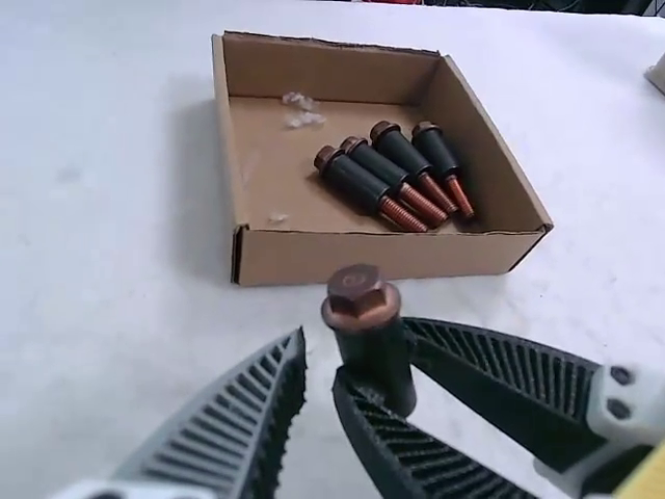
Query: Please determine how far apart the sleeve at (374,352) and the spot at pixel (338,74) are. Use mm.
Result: 270 millimeters
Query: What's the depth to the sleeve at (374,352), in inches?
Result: 4.6 inches
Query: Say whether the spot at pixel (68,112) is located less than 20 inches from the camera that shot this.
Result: yes
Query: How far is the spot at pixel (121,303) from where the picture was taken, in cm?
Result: 22.7 centimeters
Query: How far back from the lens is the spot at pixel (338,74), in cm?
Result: 33.9 centimeters
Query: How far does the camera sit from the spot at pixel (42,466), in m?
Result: 0.182 meters
